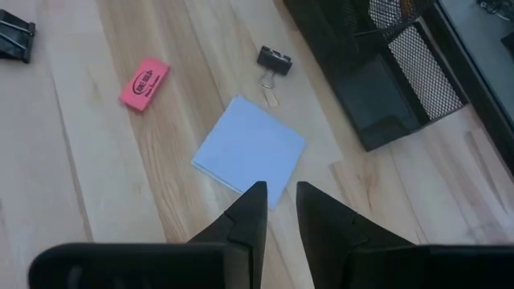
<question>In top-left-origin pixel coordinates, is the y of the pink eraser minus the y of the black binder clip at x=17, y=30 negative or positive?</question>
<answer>positive</answer>
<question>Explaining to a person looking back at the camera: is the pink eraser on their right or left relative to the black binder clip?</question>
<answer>left</answer>
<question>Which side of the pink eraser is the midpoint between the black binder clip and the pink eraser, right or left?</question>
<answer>left</answer>
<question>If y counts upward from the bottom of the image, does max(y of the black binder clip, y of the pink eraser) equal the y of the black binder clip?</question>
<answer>yes</answer>
